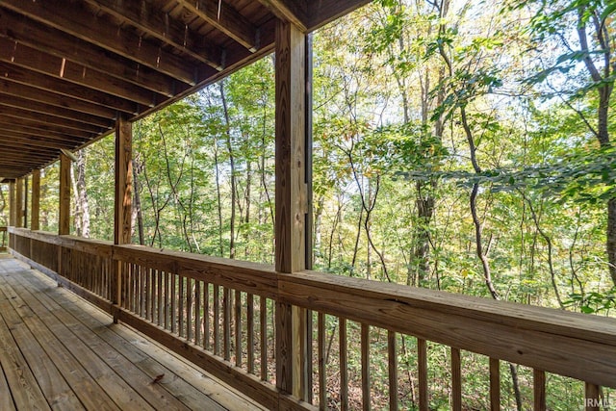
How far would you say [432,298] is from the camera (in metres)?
1.16

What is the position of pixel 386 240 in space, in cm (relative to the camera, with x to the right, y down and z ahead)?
(136, 60, 489)

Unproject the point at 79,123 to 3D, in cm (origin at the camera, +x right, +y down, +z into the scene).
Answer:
(-310, -111, 382)

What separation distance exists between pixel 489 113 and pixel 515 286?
7.66 feet

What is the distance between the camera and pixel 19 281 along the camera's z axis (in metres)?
5.24

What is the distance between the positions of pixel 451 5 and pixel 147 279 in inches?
186

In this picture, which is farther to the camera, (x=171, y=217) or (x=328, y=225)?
(x=171, y=217)

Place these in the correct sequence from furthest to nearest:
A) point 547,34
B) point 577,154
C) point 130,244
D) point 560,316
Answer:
point 130,244
point 547,34
point 577,154
point 560,316

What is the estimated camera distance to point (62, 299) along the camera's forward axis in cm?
420

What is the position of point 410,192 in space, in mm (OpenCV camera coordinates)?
(1579, -208, 4336)

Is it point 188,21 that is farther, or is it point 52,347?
point 52,347

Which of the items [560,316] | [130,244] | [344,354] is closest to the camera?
[560,316]

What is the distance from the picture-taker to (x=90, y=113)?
3.26 m

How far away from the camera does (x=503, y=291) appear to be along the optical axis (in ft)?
12.8

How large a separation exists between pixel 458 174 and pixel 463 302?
1372mm

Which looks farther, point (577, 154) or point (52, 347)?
point (52, 347)

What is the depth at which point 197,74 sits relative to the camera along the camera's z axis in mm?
2551

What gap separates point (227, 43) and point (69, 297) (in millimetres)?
4540

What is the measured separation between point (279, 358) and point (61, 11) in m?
2.65

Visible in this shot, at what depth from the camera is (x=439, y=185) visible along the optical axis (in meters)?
3.87

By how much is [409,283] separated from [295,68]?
388cm

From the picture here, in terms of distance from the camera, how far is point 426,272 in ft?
13.4

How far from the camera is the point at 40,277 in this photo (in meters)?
5.61
